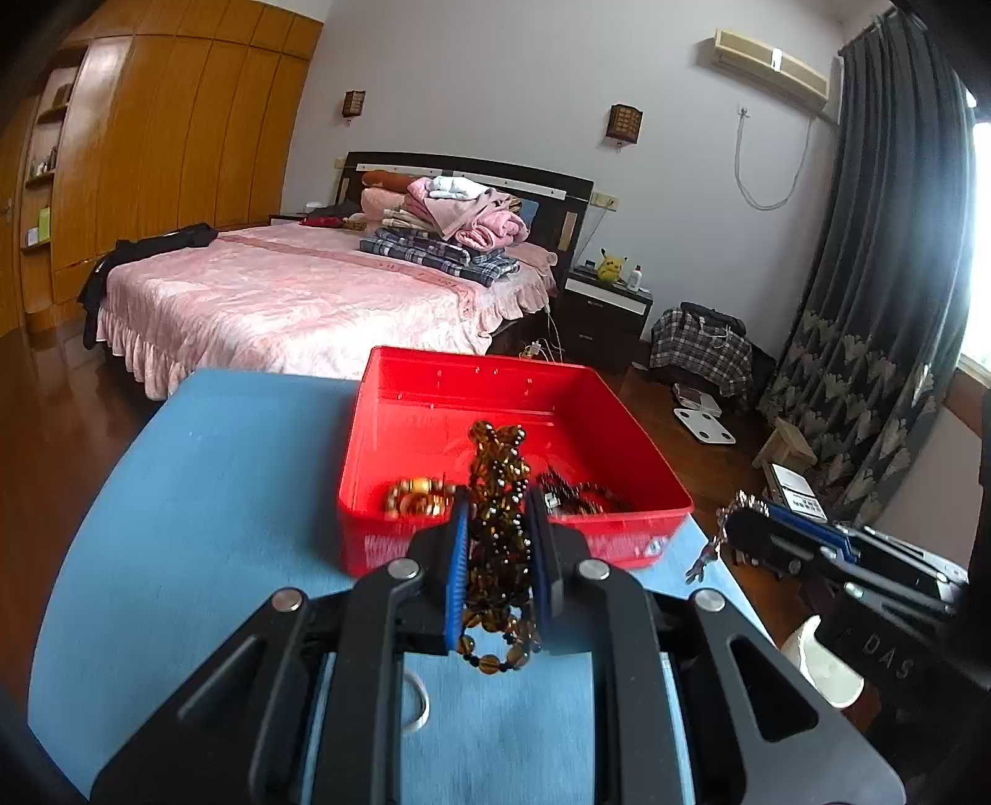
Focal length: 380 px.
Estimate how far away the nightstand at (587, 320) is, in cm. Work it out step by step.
True size ≈ 48.2 cm
Edge pixels: (555, 310), (640, 336)
Size in pixels = √((640 − 555)² + (336 − 310)²) = 89 px
Depth = focal length × true size / size in pixels = 380 × 48.2 / 89 = 205.8 cm
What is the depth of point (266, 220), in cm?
274.0
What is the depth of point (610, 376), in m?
2.029
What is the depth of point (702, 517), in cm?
111.7
